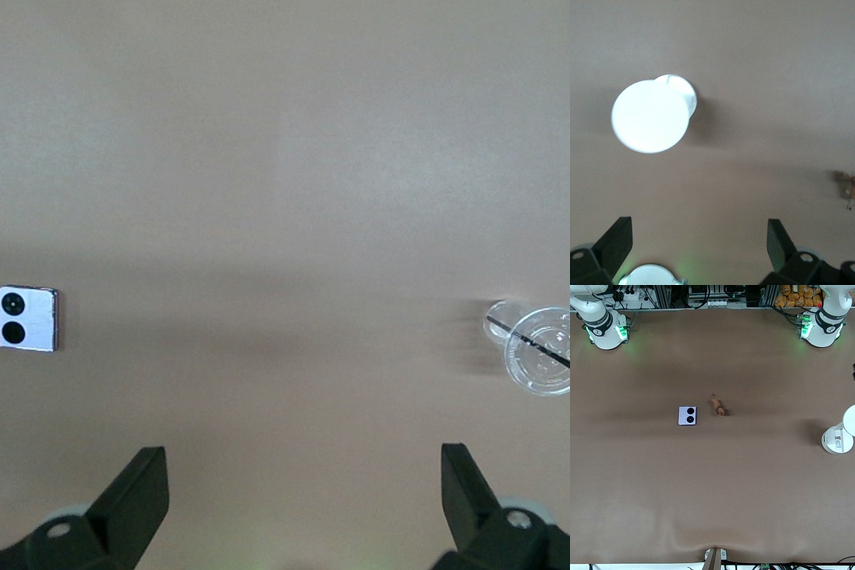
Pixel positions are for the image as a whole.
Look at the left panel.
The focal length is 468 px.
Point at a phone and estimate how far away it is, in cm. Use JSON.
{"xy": [29, 317], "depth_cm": 62.2}
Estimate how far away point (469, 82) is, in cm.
58.4
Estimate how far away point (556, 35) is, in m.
0.573
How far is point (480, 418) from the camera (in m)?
0.651
